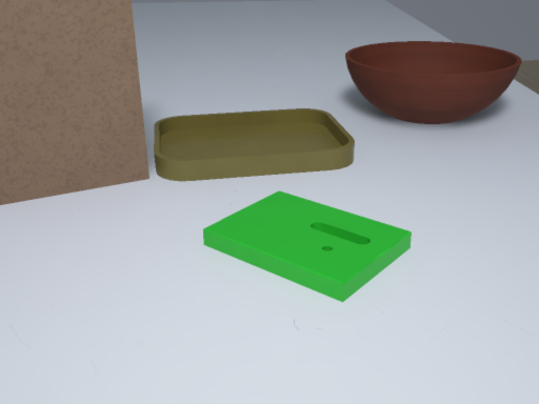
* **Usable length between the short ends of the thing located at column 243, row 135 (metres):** 0.11
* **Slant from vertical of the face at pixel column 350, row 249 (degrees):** 90
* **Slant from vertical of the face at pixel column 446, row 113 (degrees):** 46
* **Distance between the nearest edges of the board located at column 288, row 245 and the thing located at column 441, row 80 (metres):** 0.13
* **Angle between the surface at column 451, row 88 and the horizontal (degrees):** 70
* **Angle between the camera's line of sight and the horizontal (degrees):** 24
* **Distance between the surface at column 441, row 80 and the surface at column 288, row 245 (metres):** 0.18
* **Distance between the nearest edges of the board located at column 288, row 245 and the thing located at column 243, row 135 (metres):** 0.04
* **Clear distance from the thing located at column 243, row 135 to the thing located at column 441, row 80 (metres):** 0.03
